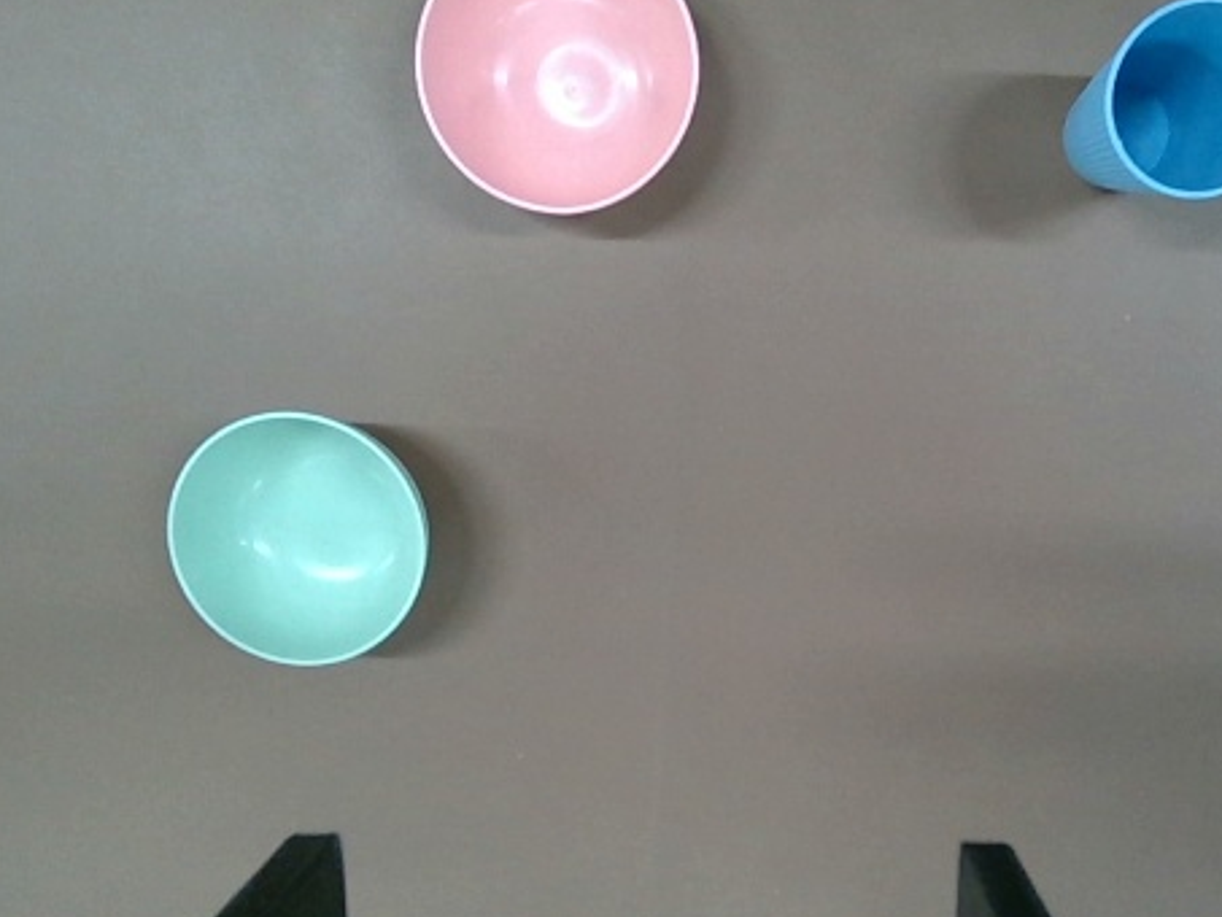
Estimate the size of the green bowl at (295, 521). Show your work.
Physical span ≈ 13.1 cm
Edges: (168, 539), (427, 539)
Span in pixels = 427 - 168 = 259 px
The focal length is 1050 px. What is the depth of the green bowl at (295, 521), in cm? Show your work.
Depth = focal length × physical span / span in pixels = 1050 × 13.1 / 259 = 53.1 cm
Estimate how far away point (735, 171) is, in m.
0.553
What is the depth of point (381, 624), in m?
0.555
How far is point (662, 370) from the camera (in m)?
0.572
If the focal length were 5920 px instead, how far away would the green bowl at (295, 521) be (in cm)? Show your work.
Depth = focal length × physical span / span in pixels = 5920 × 13.1 / 259 = 299.4 cm
